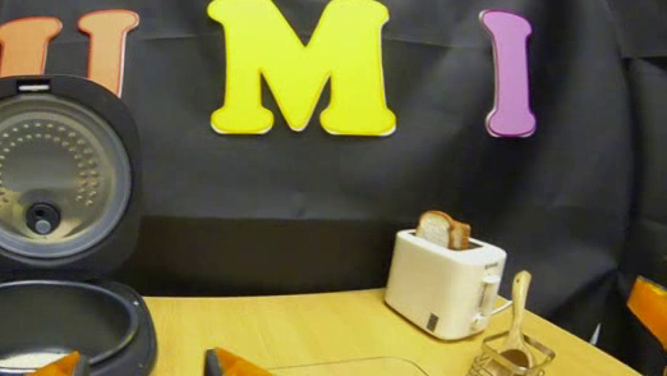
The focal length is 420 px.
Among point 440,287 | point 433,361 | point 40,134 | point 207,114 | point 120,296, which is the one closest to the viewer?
point 40,134

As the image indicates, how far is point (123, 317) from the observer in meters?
0.318

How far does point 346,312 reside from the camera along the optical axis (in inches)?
28.06

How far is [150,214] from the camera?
2.147ft

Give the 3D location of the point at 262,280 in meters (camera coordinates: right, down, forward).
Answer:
(-0.130, 0.203, 0.763)

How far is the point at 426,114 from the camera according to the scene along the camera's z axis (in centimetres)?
74.7

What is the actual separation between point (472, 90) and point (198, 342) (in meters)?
0.694

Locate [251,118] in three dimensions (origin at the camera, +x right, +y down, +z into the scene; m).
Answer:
(-0.141, -0.139, 0.694)

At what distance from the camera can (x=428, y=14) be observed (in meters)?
0.726

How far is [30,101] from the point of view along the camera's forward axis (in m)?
0.291

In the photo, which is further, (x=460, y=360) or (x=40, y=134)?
(x=460, y=360)

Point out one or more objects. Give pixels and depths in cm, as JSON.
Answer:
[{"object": "open-lidded rice cooker", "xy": [32, 354], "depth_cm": 31.1}]

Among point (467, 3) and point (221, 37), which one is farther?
point (467, 3)

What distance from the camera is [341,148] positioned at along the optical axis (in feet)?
2.408

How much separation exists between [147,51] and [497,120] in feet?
2.248

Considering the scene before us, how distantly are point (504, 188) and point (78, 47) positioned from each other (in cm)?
90.4

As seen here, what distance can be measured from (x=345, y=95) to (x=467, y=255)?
365 mm

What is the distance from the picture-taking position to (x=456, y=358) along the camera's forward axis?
53.9 cm
